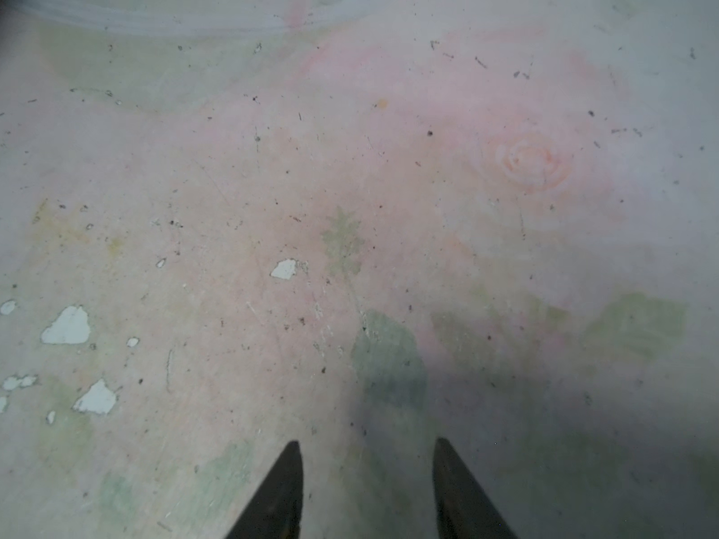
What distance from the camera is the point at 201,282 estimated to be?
143 mm

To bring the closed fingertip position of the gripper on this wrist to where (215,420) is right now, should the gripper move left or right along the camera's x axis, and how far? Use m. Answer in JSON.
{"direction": "left", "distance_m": 0.060}

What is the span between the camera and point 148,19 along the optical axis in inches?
7.64

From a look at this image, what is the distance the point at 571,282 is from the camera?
5.65 inches

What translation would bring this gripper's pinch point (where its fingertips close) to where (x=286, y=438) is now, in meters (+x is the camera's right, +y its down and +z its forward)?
(-0.030, 0.012, 0.031)

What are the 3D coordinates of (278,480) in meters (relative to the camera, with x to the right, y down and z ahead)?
(-0.020, 0.049, 0.074)

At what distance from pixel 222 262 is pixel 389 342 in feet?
0.28

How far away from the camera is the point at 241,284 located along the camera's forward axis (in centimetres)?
14.3

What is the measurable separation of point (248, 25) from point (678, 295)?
272mm

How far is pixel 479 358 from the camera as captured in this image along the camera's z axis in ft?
0.44

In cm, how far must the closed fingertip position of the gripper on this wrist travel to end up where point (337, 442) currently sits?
3.4

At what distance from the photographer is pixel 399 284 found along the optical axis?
0.14 m

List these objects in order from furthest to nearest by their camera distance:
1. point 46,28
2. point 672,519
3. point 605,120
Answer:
point 46,28 → point 605,120 → point 672,519

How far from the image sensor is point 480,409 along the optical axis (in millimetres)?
127

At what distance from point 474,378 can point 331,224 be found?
0.09 metres

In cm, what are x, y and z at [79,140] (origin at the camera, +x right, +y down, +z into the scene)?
(-15.1, -6.5, 16.7)

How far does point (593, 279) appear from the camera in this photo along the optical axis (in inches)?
5.67

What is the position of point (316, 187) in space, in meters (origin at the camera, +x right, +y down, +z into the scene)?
(-0.022, -0.039, 0.158)

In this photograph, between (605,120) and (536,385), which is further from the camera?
(605,120)

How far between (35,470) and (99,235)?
0.10 m

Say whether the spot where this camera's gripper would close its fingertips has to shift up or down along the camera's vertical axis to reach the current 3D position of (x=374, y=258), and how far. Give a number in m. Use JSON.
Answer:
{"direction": "up", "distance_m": 0.058}

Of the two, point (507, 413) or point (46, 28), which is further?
point (46, 28)

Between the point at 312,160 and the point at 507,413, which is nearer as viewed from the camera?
the point at 507,413

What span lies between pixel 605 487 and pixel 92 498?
0.20 meters

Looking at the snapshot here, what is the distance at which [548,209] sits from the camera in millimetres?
155

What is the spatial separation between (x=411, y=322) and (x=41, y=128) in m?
0.22

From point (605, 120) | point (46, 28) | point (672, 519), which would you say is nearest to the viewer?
point (672, 519)
